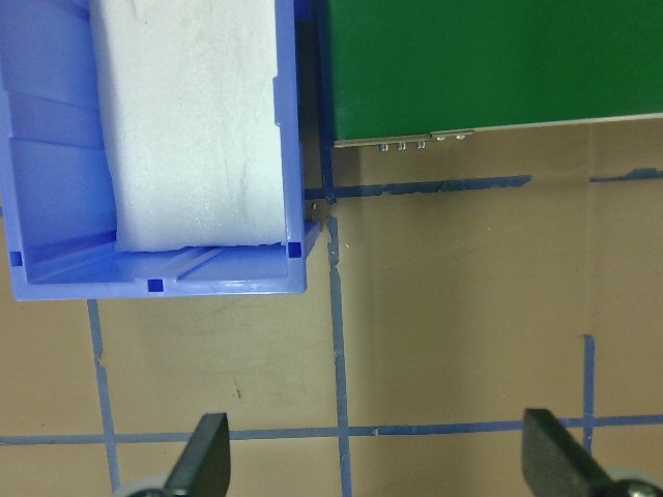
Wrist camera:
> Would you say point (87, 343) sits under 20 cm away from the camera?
no
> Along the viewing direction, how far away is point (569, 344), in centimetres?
approx. 46.2 cm
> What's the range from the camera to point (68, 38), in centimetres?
approx. 37.9 cm
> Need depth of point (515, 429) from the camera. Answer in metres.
approx. 0.477 m
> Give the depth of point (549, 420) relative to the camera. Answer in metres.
approx. 0.134 m
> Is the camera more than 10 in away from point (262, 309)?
yes
